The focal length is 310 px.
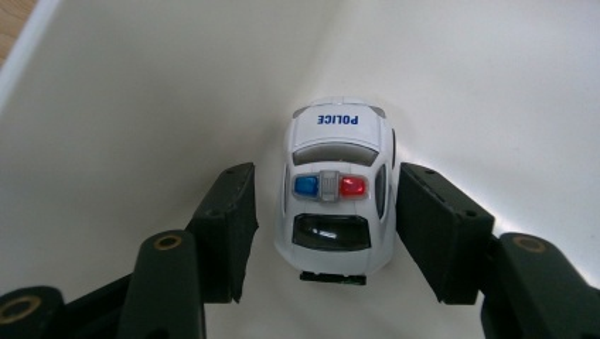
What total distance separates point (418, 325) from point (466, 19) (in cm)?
12.2

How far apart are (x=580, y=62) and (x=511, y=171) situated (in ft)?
0.157

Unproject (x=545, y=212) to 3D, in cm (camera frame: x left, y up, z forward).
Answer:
(-8.9, -1.6, 11.0)

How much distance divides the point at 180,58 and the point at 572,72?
13.7cm

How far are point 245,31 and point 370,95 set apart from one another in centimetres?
6.1

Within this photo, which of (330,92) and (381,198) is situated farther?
(330,92)

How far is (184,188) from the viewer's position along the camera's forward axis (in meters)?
0.093

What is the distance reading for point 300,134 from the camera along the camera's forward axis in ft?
0.301

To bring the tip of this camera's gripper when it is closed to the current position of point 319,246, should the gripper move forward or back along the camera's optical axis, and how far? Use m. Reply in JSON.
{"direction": "back", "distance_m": 0.025}

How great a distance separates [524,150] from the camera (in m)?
0.114

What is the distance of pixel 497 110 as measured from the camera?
4.62 inches

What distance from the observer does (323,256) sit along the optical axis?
8.8cm

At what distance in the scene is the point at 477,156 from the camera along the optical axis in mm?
117

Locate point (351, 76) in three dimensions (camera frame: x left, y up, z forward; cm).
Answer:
(-2.2, 3.9, 13.0)

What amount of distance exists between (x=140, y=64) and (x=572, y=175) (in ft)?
0.464

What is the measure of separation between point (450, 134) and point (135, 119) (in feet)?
0.356

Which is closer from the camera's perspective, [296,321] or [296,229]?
[296,229]

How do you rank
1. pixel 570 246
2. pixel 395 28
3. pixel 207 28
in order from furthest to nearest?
pixel 395 28 → pixel 570 246 → pixel 207 28

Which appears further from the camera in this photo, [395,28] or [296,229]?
[395,28]

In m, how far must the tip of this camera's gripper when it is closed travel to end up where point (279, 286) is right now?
0.046

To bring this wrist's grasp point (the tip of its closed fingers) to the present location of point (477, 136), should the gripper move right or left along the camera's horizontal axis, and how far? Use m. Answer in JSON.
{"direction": "right", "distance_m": 0.060}

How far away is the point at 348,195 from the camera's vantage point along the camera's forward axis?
0.083 m

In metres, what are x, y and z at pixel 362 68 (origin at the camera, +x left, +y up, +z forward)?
(-0.027, 0.043, 0.130)

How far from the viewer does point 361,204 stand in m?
0.084

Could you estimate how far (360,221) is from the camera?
8.5 centimetres

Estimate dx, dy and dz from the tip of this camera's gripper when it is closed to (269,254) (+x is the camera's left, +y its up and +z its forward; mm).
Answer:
(21, -29, 15)

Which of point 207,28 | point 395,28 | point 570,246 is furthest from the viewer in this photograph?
point 395,28
